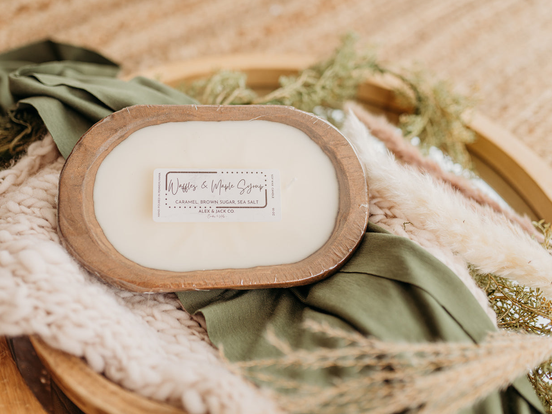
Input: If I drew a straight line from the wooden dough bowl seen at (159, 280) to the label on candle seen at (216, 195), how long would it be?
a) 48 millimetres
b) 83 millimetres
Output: b) 83 millimetres
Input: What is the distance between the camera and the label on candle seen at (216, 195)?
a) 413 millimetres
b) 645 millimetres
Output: a) 413 millimetres
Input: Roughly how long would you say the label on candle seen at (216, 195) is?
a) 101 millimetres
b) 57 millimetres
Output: a) 101 millimetres
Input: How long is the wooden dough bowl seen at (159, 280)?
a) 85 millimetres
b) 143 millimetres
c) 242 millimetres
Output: c) 242 millimetres
